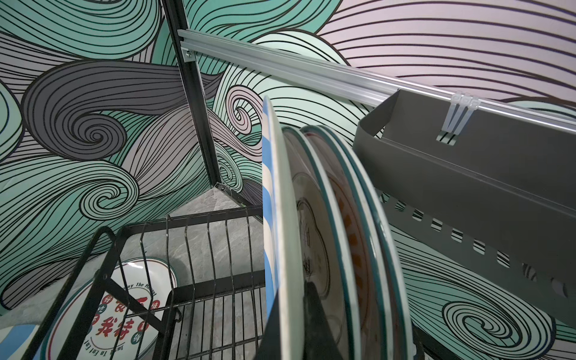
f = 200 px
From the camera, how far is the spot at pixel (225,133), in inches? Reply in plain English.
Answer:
The spot at pixel (225,133) lies at roughly 21.9 inches from the camera.
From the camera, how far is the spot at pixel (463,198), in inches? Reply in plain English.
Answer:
The spot at pixel (463,198) lies at roughly 4.7 inches from the camera.
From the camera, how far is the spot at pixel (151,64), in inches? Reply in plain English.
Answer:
The spot at pixel (151,64) lies at roughly 17.5 inches from the camera.
